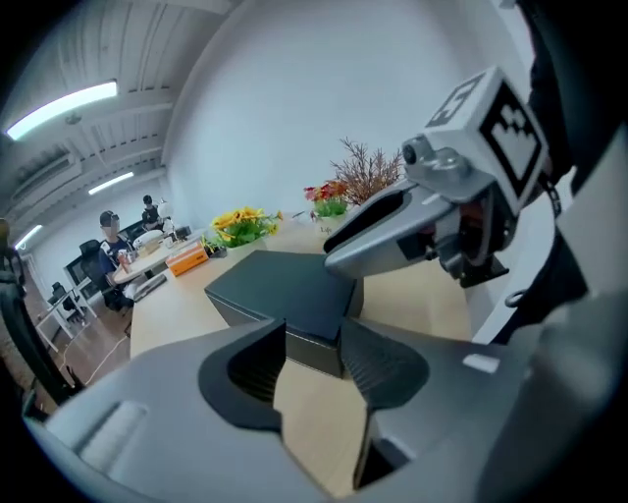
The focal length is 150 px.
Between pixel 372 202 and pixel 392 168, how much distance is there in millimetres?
319

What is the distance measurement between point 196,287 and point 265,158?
39.81 inches

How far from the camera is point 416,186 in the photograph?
0.10 m

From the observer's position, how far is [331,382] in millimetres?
134

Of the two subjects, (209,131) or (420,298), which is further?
(209,131)

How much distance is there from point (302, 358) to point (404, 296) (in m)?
0.19

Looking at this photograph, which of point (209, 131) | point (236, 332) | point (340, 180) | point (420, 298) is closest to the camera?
point (236, 332)

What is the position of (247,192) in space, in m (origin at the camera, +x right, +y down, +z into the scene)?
(-0.613, -0.529, 1.259)

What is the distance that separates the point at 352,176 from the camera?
41.2 centimetres

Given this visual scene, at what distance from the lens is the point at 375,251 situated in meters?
0.09

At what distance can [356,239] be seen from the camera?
102 mm

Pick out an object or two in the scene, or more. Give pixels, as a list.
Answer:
- box [284, 286]

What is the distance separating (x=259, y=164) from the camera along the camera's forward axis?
3.425 ft

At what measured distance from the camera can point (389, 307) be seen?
214 millimetres

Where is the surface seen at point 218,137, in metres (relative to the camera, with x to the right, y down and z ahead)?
(-0.984, -1.157, 1.150)

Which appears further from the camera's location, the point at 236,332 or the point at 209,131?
the point at 209,131

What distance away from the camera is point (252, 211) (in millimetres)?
406

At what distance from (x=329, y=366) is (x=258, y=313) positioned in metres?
0.09
